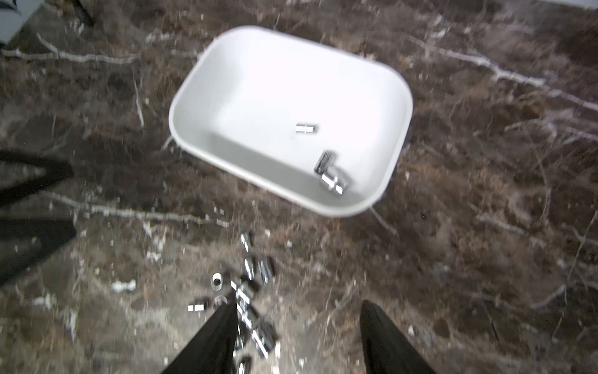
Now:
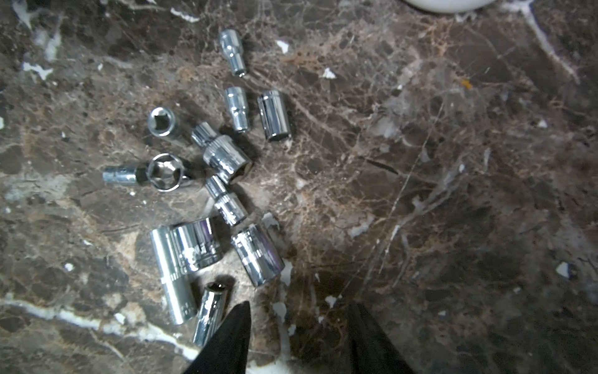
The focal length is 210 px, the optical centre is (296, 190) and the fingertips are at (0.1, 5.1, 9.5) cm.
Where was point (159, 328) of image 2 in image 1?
out of view
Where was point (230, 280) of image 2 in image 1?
[249, 358]
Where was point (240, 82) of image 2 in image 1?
[249, 252]
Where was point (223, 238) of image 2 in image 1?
[246, 334]
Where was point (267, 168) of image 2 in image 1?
[264, 292]
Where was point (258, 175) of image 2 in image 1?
[260, 297]
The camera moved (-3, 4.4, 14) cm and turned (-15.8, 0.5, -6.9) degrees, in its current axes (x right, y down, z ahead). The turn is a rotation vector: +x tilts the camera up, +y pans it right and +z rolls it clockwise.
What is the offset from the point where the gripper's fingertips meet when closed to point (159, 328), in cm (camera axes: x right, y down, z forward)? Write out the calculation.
Match in image 1: out of view, so can't triangulate
Depth by eye ~ 11.2 cm
Right of the camera ~ -7.3 cm
Down from the camera ~ 6.9 cm
Offset = (right, down, depth) - fingertips = (-7.3, 6.9, 11.2) - (0.1, 5.1, 9.5) = (-7.4, 1.8, 1.7) cm
Between the fingers? no
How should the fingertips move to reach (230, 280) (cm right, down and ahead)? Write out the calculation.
Match in image 1: (249, 358)
Lens distortion: small, but non-square pixels can throw off triangulation
Depth by eye ~ 11.1 cm
Right of the camera ~ -3.5 cm
Down from the camera ~ 4.4 cm
Offset = (right, down, depth) - fingertips = (-3.5, 4.4, 11.1) - (0.1, 5.1, 9.5) = (-3.6, -0.7, 1.6) cm
Between the fingers? no
